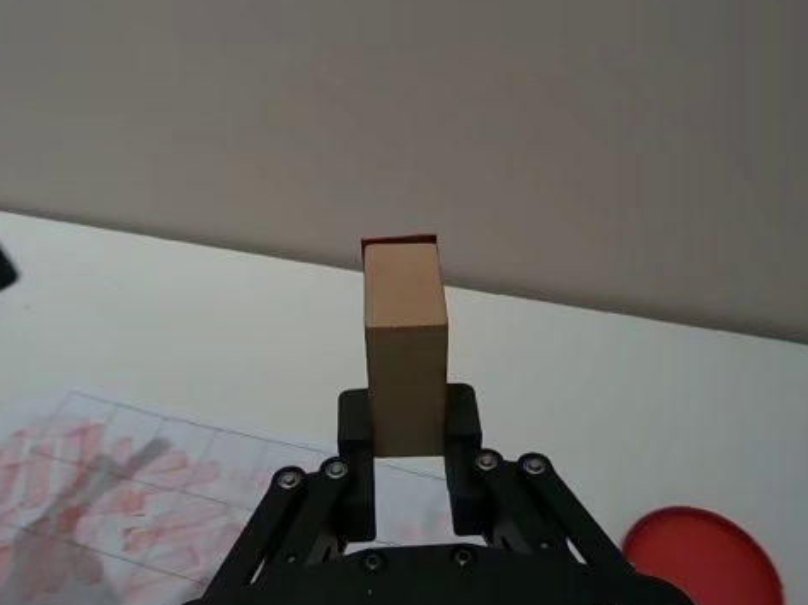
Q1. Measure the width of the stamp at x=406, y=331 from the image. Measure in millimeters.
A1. 16 mm

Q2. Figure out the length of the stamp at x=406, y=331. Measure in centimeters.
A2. 5.0 cm

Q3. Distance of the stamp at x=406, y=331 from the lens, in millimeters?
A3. 136 mm

